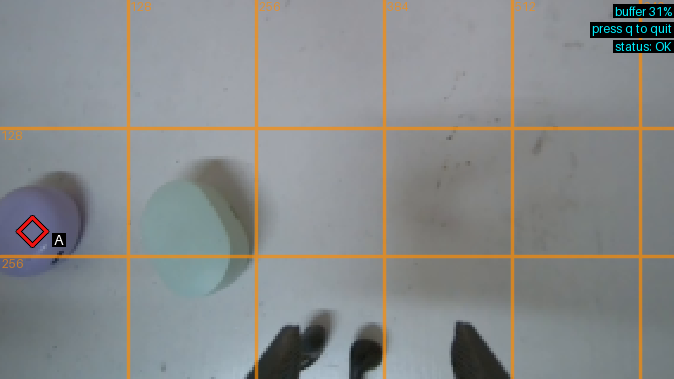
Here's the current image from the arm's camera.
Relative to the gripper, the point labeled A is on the left.
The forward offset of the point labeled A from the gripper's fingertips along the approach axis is 8.2 cm.
